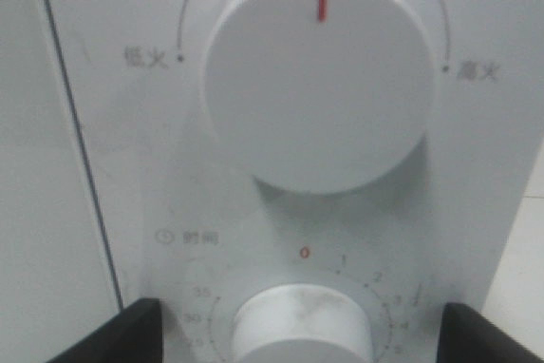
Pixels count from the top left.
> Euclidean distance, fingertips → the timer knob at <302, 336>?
14 millimetres.
